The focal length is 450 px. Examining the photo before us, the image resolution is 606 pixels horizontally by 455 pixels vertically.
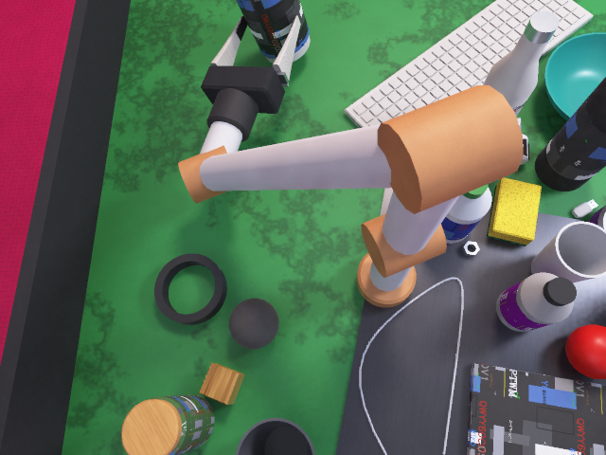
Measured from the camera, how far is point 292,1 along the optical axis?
65.8 cm

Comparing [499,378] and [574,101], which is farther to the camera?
[574,101]

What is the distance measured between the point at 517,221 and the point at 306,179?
1.244 ft

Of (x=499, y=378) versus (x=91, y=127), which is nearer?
(x=499, y=378)

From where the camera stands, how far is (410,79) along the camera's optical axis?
732 mm

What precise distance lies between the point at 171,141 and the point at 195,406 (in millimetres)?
422

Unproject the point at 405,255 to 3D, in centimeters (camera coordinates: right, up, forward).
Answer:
(9.9, -2.7, 42.9)

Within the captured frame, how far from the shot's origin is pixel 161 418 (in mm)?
464

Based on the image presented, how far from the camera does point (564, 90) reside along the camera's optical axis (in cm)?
71.4

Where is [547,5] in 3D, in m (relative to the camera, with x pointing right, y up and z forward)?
(0.416, 0.377, 0.758)

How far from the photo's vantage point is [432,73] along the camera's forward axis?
729 millimetres

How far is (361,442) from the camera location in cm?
56.6

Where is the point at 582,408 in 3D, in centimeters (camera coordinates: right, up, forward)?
(34.4, -22.2, 54.8)

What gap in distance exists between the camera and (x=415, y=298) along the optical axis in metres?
0.620

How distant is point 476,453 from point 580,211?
36.5 cm

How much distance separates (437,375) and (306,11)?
25.72 inches

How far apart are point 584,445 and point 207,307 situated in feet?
1.641

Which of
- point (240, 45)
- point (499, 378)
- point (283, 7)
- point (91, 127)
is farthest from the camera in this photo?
point (240, 45)

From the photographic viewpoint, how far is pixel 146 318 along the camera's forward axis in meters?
0.644

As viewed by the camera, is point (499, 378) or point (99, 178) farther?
point (99, 178)

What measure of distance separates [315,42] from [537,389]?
63.8cm

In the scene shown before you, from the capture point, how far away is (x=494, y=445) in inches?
21.33

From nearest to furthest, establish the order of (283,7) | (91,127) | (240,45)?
(283,7) → (91,127) → (240,45)
